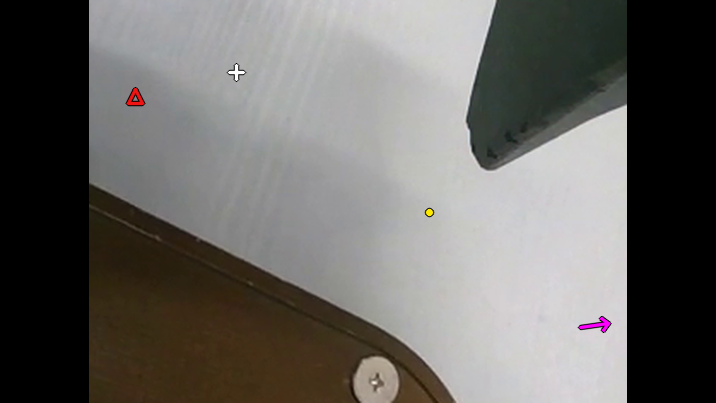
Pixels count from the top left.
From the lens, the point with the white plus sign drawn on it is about 172 mm away.
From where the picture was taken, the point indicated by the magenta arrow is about 225 mm away.
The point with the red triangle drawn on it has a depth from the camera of 156 mm.
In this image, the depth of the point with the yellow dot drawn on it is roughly 196 mm.
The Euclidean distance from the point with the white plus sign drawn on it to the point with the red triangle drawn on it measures 28 mm.
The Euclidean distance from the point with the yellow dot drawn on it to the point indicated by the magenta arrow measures 76 mm.
